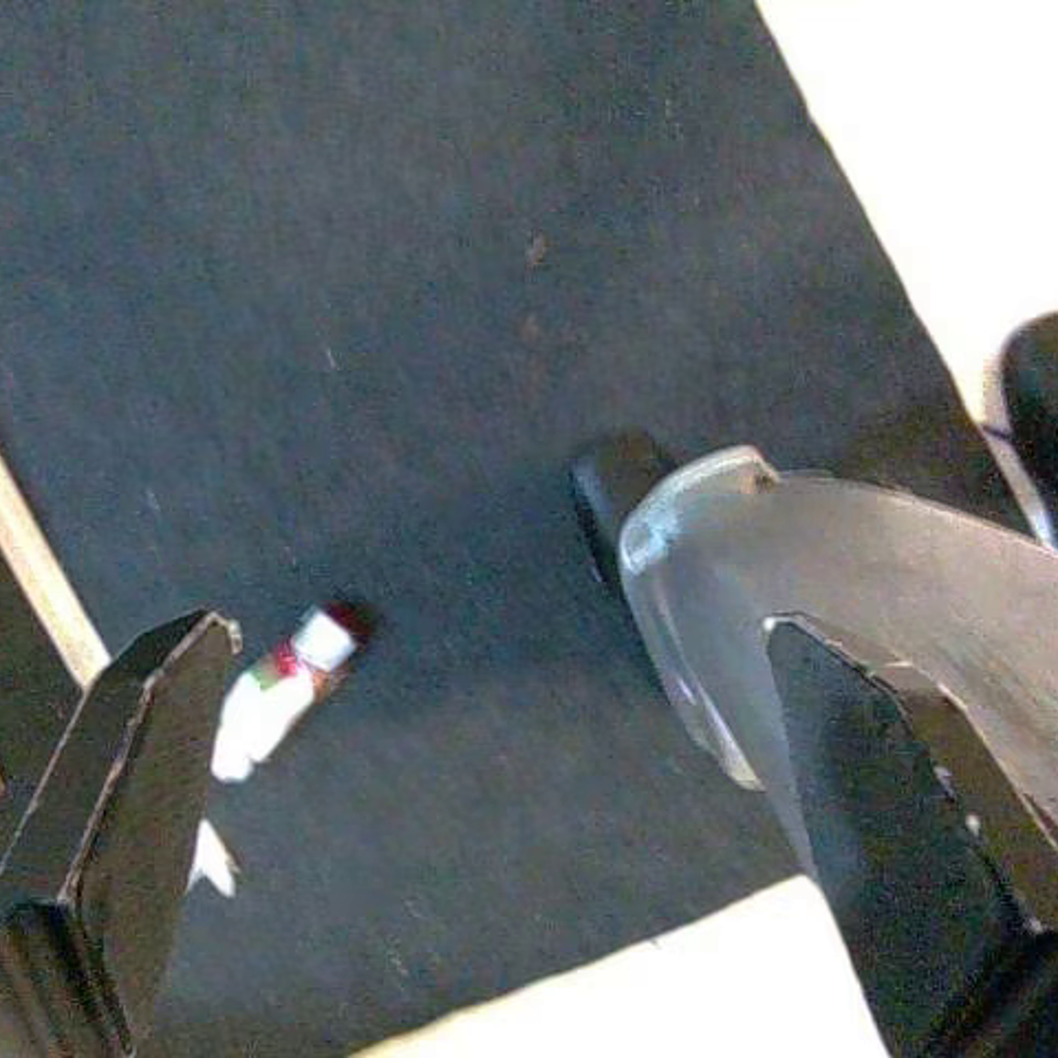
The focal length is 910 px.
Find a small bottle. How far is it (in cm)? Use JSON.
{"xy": [311, 662], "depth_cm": 63.2}
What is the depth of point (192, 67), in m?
0.645
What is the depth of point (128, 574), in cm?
67.4
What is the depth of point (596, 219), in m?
0.611
